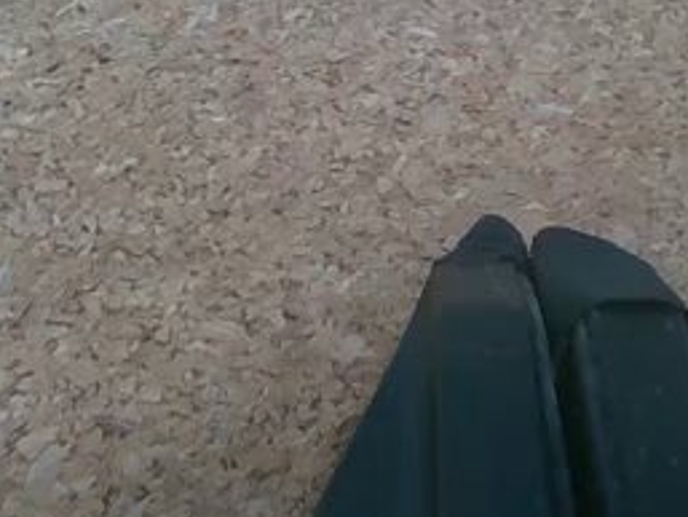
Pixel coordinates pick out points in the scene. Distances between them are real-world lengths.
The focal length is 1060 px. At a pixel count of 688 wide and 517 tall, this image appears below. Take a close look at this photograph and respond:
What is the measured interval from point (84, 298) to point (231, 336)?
0.01 metres

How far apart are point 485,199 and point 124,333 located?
3.9 centimetres

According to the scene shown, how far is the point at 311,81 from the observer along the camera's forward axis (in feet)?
0.40

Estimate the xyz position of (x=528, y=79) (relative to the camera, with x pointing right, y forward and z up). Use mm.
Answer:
(22, 122, 21)

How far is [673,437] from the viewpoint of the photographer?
0.07m

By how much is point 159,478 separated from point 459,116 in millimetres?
51

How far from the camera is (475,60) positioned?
0.12m

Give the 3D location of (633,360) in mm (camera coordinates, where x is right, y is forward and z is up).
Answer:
(20, 73, -7)

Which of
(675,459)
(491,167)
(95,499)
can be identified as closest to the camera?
(675,459)

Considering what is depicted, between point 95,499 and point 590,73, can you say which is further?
point 590,73

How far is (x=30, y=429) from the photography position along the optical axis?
0.10m

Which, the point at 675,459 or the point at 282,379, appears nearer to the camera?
the point at 675,459

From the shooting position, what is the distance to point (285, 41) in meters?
0.12

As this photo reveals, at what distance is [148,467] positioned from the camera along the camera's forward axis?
9.5 cm

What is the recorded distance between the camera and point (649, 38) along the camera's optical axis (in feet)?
0.42

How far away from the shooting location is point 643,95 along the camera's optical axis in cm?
12.1

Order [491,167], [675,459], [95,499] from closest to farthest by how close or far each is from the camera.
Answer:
[675,459] < [95,499] < [491,167]

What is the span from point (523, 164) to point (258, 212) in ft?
0.10

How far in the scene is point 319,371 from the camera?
10.1cm

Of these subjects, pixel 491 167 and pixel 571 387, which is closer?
pixel 571 387

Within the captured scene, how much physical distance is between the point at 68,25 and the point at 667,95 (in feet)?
0.23

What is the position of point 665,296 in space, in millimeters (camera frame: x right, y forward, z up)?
(26, 84, -3)
